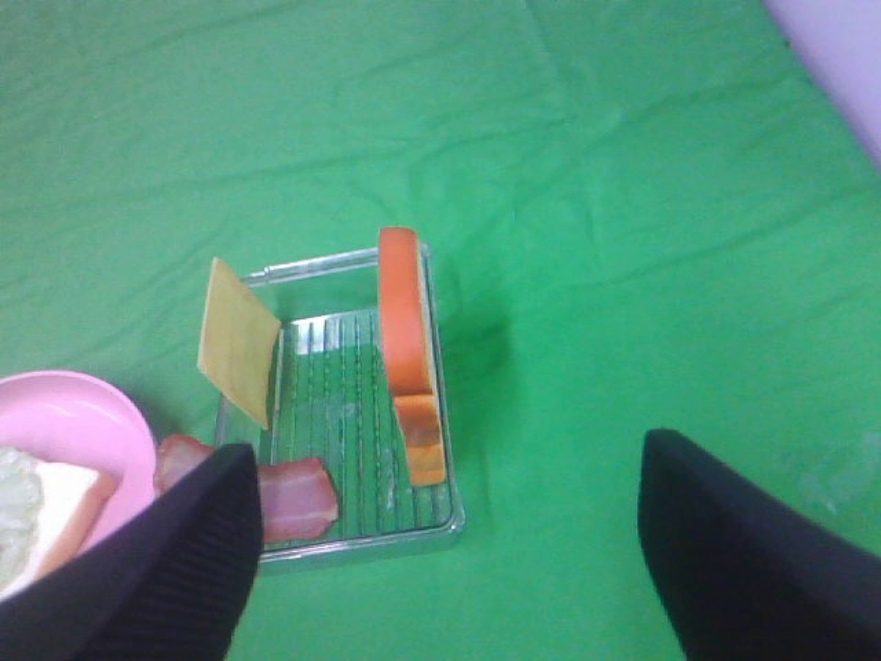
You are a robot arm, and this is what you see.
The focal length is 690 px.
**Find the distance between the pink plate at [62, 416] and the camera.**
That's 0.459 meters.

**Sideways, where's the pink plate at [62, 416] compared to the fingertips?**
0.243 meters to the left, approximately.

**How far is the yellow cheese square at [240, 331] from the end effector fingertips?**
0.341 meters, roughly.

